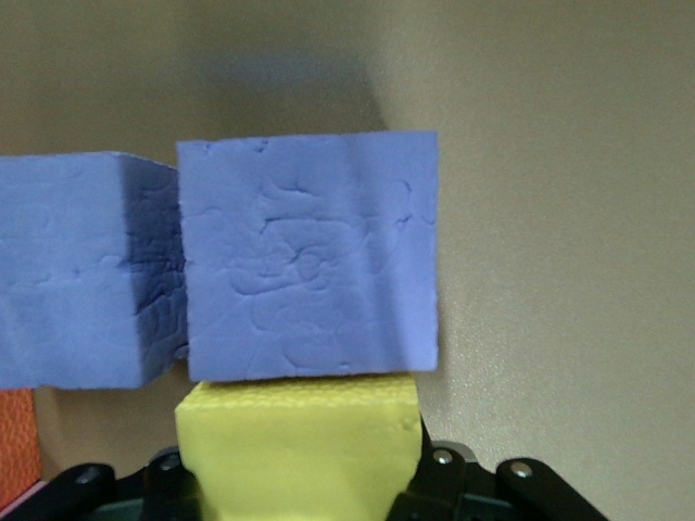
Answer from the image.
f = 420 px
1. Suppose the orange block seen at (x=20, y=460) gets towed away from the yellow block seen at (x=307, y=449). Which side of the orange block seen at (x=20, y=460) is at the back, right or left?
right
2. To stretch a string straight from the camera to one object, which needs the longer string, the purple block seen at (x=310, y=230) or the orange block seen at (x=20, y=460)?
the orange block
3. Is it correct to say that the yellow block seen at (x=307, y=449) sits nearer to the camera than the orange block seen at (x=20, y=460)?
yes
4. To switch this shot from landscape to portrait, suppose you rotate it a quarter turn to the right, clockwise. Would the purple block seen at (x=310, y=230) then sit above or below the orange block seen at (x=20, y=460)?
below
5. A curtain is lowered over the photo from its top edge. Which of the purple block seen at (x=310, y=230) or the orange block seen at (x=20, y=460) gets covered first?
the purple block
